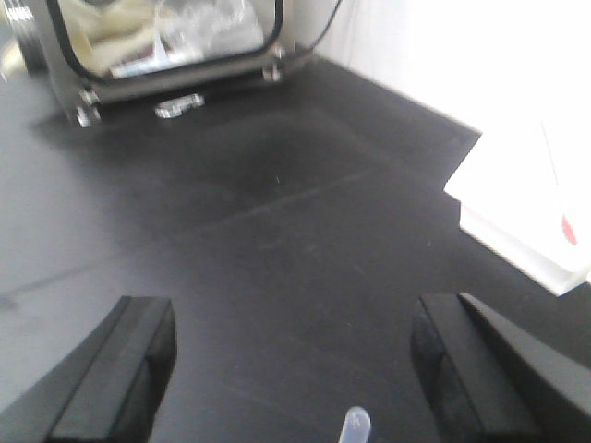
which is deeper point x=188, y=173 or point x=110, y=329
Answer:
point x=188, y=173
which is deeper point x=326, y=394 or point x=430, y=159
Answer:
point x=430, y=159
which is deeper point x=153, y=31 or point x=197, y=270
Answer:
point x=153, y=31
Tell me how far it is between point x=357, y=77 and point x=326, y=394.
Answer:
~71.4 cm
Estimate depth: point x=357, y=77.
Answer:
~93.6 cm
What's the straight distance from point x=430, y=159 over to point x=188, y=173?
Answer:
~34.8 cm
